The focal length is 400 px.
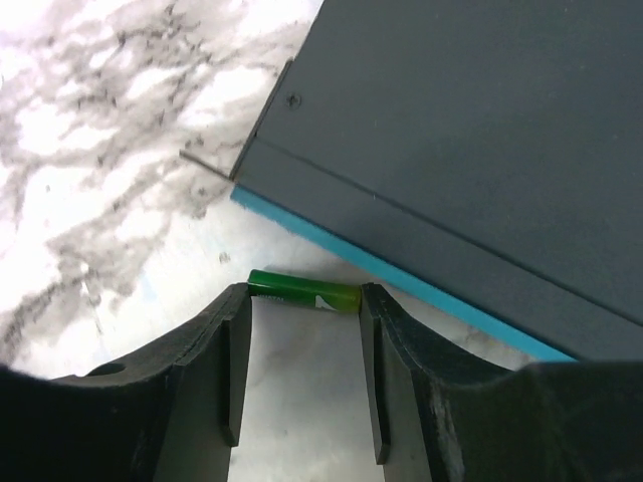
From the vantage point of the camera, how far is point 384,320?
0.104 meters

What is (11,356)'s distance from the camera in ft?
0.569

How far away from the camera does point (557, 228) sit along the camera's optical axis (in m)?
0.106

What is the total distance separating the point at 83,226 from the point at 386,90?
0.465ft

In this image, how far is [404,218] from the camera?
0.111 metres

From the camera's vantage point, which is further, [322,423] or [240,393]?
[322,423]

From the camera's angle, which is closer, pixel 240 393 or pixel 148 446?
pixel 148 446

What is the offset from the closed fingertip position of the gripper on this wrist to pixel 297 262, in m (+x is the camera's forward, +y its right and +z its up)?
(0.010, -0.004, 0.012)

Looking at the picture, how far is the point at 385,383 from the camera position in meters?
0.099

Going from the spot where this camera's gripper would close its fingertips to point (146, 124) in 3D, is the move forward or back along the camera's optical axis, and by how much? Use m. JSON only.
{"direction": "forward", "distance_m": 0.022}

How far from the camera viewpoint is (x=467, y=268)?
0.108 meters

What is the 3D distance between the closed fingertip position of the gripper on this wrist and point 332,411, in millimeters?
47

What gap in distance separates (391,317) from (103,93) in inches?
6.32

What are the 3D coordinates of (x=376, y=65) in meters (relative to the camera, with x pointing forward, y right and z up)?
(0.114, 0.015, 0.051)

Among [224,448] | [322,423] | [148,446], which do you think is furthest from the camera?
[322,423]

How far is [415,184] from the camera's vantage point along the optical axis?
0.364ft

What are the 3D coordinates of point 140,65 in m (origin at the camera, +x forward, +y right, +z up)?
(0.173, -0.081, 0.078)

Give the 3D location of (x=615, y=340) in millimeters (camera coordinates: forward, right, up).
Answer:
(103, 77, -26)

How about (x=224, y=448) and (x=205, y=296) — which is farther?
(x=205, y=296)

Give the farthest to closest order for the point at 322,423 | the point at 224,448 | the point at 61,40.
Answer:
the point at 61,40, the point at 322,423, the point at 224,448

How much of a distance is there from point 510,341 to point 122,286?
15.1 cm

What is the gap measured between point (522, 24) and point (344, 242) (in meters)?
0.079

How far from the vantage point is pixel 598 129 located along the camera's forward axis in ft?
0.346

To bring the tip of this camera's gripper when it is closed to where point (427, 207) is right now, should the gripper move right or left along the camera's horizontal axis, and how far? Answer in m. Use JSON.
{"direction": "right", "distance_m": 0.035}

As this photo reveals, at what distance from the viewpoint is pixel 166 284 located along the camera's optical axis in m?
0.166

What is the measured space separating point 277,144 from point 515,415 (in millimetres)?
96
